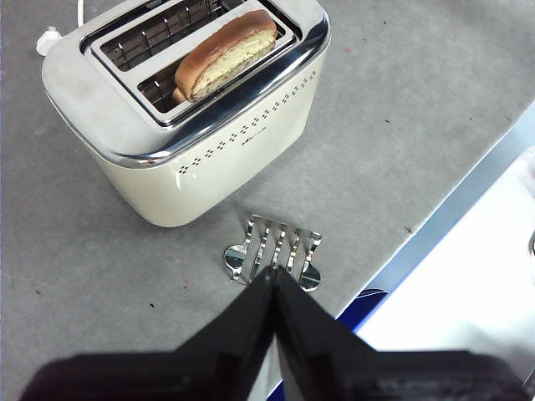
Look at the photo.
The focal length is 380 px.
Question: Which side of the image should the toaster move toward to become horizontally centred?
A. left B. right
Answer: B

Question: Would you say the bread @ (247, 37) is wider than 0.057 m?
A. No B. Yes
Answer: A

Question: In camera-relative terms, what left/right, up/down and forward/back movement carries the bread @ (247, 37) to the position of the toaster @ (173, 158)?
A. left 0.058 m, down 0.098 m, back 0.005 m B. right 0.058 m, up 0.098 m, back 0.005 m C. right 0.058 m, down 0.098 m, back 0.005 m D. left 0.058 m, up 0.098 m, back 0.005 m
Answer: A

